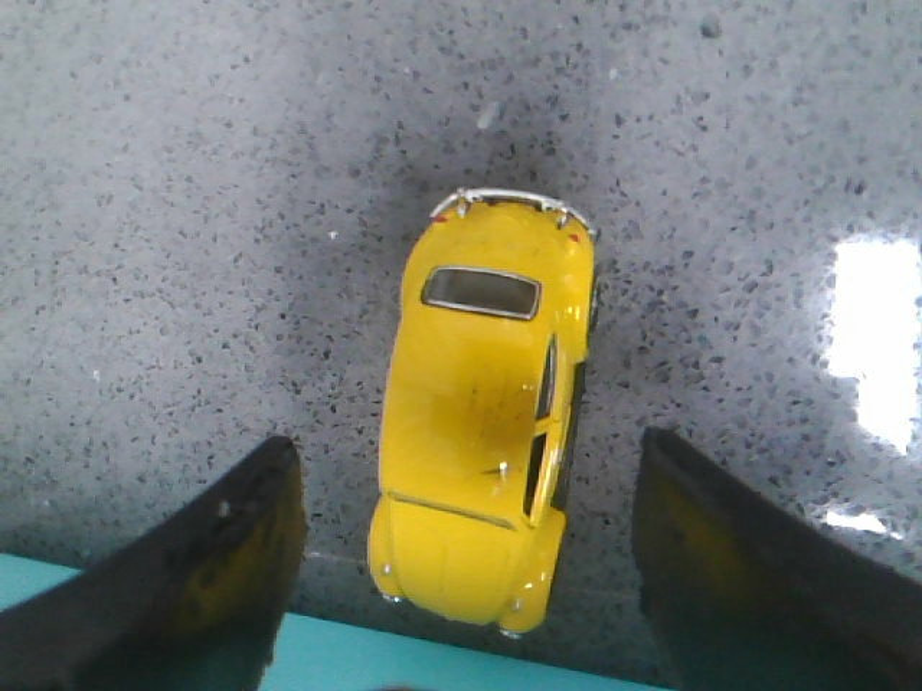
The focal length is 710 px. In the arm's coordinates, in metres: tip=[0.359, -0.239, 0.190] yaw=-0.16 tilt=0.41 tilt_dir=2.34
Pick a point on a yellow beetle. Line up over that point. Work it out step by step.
Yellow beetle: at (491, 346)
Where the gripper would land: (500, 468)
Gap right in the picture ~ -0.003 m
Gap up in the picture ~ 0.024 m
Picture right, in the arm's axes = (cos(yaw), sin(yaw)) = (cos(-0.16), sin(-0.16)) = (0.987, -0.159)
Picture up, in the arm's axes = (-sin(yaw), cos(yaw)) = (0.159, 0.987)
Move = gap right * picture right + gap up * picture up = -0.003 * (0.987, -0.159) + 0.024 * (0.159, 0.987) = (0.001, 0.024) m
Target = tip + move = (0.359, -0.239) + (0.001, 0.024) = (0.360, -0.215) m
Length of the move = sqrt(0.001**2 + 0.024**2) = 0.024 m
Lined up to begin with (within 0.02 m)? 0.024 >= 0.02, so no
